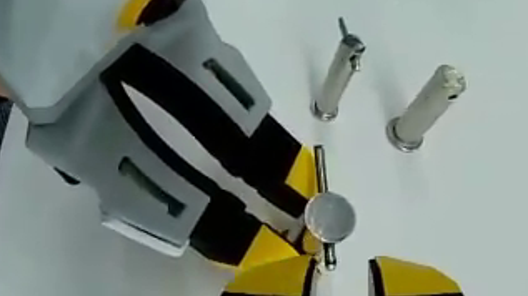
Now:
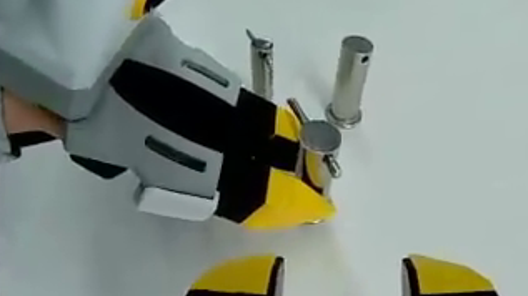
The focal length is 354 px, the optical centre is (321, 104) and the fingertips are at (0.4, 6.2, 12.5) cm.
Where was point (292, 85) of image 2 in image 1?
[363, 96]
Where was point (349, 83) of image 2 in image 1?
[425, 109]
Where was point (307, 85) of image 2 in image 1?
[379, 98]
